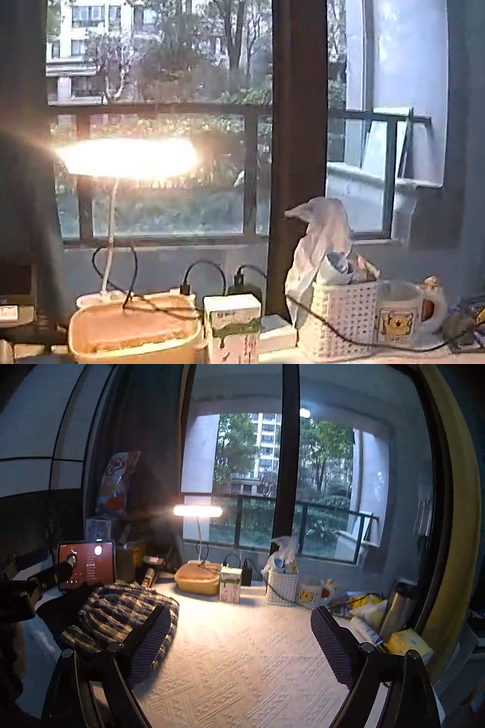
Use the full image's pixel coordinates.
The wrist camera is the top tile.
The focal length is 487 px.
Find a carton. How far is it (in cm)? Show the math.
Location: (228, 348)
Edge pixels: (205, 340), (258, 338)
Size in the image = √((258 − 205)² + (340 − 338)²) = 53 px
Actual size ≈ 6.6 cm
Depth = focal length × actual size / size in the image = 487 × 6.6 / 53 = 60.6 cm
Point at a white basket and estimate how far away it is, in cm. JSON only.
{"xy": [340, 316], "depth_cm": 62.2}
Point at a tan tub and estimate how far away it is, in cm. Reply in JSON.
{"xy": [134, 346], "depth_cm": 57.6}
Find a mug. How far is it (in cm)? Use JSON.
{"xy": [398, 314], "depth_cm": 64.4}
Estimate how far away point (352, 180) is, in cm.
255.5
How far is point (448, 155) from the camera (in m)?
2.16
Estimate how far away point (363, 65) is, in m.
2.72
